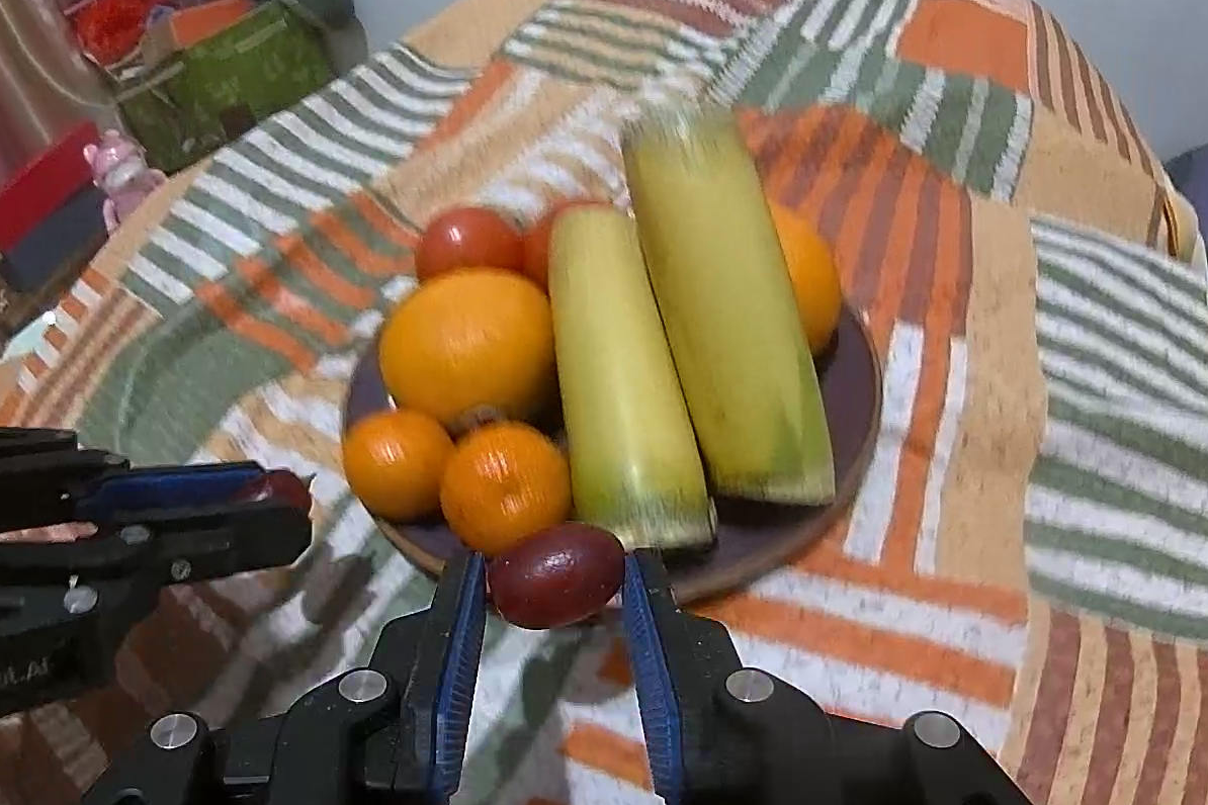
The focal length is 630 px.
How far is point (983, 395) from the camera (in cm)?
17.6
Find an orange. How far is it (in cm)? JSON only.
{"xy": [506, 479], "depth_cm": 16.3}
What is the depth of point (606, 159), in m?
0.32
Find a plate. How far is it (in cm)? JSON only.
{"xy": [759, 534], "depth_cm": 16.0}
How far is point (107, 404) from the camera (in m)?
0.26
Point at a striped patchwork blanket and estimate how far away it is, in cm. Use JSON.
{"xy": [1073, 552], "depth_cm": 14.8}
